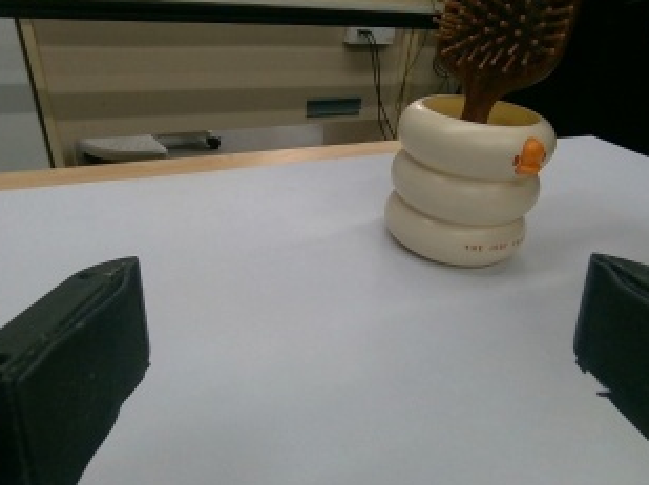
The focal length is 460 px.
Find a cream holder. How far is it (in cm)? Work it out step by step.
Pixel: (469, 164)
Edge pixels: (394, 169), (537, 193)
Size in the image = sqrt((537 - 394)^2 + (193 - 169)^2) = 145 px
True size: about 9.5 cm
Depth = focal length * true size / size in the image = 460 * 9.5 / 145 = 30.1 cm
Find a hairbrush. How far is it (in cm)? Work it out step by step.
Pixel: (503, 34)
Edge pixels: (440, 58), (559, 58)
Size in the image = 559 - 440 = 119 px
True size: about 7.2 cm
Depth = focal length * true size / size in the image = 460 * 7.2 / 119 = 27.8 cm
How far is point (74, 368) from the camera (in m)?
0.066
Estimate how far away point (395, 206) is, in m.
0.332
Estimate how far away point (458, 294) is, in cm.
29.2
